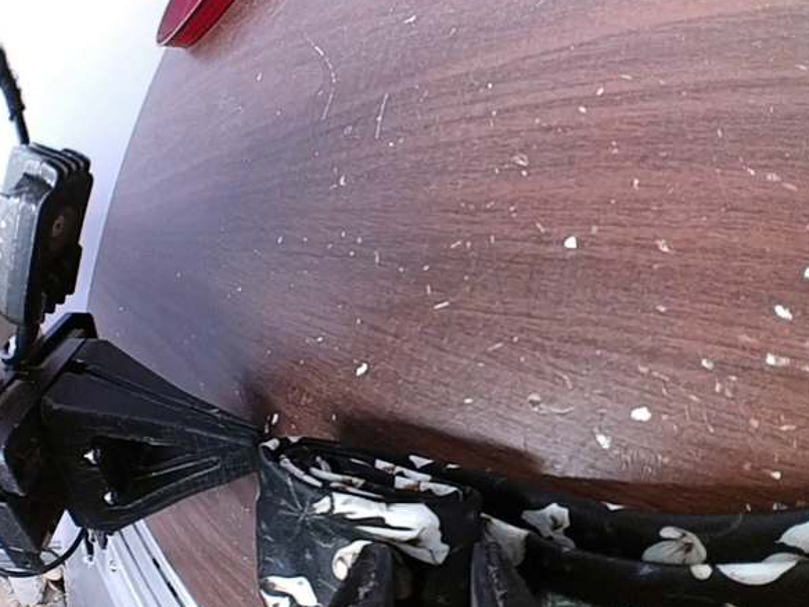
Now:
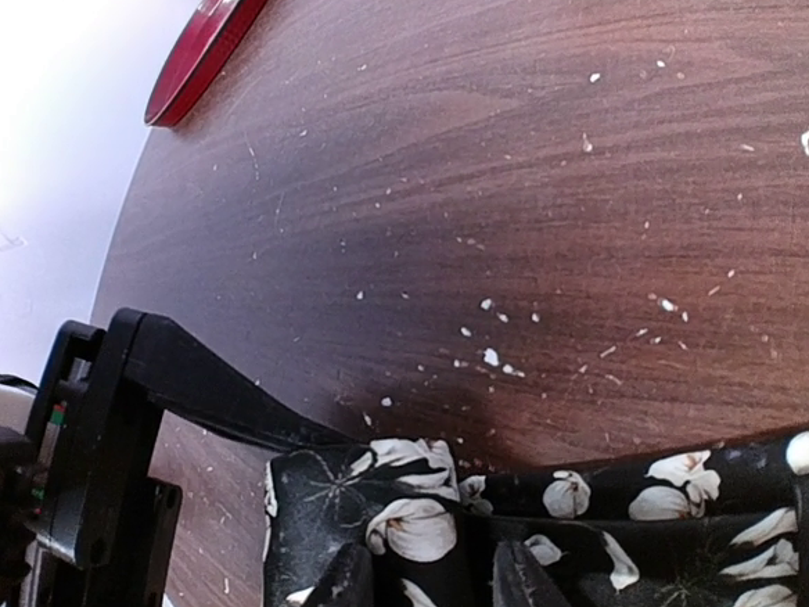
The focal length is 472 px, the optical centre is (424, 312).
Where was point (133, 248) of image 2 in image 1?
[145, 185]
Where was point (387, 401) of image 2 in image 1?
[641, 414]
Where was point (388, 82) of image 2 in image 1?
out of view
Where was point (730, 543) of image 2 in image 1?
on the gripper
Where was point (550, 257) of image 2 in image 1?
out of view
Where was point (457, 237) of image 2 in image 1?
[748, 169]
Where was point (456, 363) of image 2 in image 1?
[770, 361]
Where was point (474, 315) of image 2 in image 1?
[795, 289]
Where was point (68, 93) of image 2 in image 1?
[67, 19]
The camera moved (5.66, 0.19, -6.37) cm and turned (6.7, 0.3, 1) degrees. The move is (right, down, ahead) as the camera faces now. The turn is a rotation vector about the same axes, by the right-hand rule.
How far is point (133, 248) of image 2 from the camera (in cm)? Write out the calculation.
Match in image 1: (145, 185)
Lens distortion: too large to triangulate
Depth by eye: about 43.5 cm
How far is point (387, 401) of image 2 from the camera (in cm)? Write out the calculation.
Match in image 1: (641, 414)
Lens distortion: too large to triangulate
Depth by eye: about 14.9 cm
